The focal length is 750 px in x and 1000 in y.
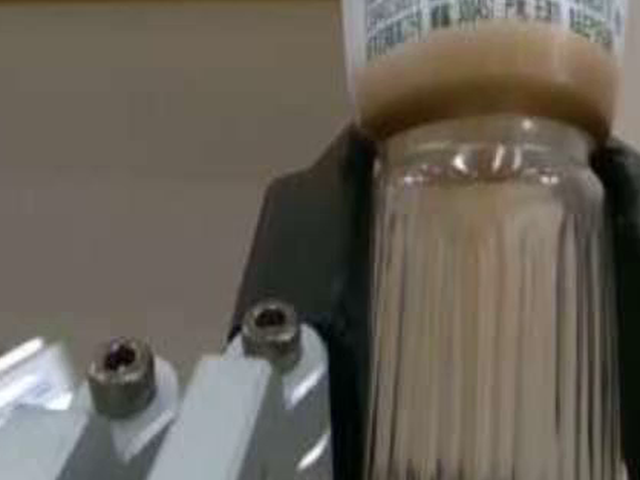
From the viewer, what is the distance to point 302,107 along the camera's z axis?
3.303 ft

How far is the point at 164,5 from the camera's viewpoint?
104.4cm

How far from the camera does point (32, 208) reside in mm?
1208

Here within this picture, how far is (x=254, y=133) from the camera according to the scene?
104.2 cm

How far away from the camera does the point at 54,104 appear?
3.774 ft

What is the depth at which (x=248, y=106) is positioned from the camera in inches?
40.77

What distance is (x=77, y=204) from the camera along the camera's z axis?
1176 millimetres

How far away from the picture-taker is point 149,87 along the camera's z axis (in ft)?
3.560

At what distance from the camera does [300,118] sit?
1012mm
